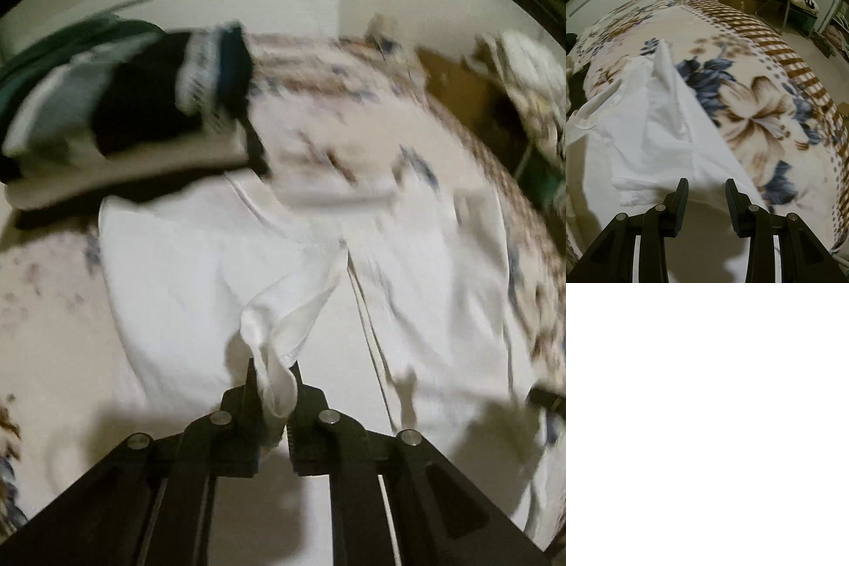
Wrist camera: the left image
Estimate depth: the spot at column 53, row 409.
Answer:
~137 mm
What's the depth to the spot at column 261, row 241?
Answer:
~174 mm
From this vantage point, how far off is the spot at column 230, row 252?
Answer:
~163 mm
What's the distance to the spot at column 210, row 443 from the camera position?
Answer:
~60 mm
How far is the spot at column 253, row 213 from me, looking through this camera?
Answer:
~178 mm
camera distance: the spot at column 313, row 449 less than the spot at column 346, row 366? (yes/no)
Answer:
yes
